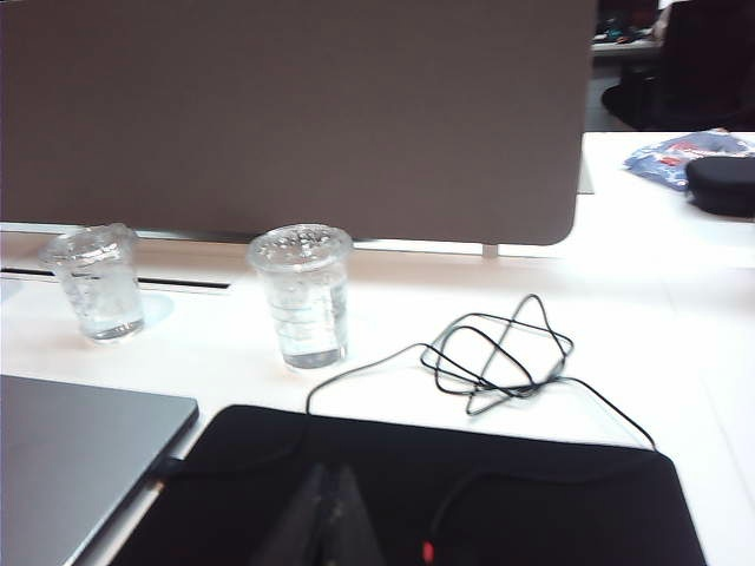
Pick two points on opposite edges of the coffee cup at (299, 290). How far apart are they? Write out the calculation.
Real size ≈ 13.7 cm
Edges: (299, 224), (299, 368)
Apparent size = 368 - 224 = 144 px
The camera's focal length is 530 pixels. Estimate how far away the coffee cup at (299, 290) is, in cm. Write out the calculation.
Distance from the camera = focal length · real size / apparent size = 530 · 13.7 / 144 = 50.4 cm
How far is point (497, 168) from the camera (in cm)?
64.9
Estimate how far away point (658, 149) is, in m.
1.048
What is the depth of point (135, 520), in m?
0.375
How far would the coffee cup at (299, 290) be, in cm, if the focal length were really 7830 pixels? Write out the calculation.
Distance from the camera = focal length · real size / apparent size = 7830 · 13.7 / 144 = 744.9 cm
